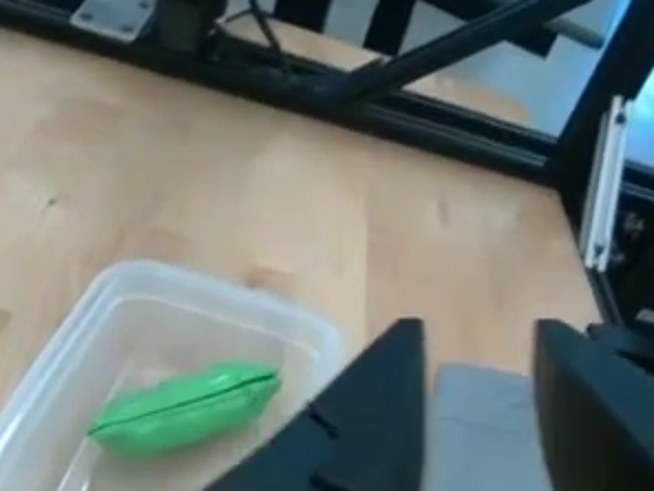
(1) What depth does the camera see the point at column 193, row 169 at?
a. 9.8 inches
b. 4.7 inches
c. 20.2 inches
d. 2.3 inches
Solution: c
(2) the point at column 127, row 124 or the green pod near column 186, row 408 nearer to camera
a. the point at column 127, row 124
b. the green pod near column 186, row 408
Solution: b
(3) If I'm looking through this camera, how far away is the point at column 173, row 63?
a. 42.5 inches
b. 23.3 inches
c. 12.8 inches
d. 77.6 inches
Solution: b
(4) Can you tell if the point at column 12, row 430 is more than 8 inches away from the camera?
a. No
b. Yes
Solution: b
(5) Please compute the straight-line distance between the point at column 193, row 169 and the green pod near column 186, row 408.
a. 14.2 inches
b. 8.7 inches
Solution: b
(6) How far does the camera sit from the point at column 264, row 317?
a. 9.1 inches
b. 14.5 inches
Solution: b
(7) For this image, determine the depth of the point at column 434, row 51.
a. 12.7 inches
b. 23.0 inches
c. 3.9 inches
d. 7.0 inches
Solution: b
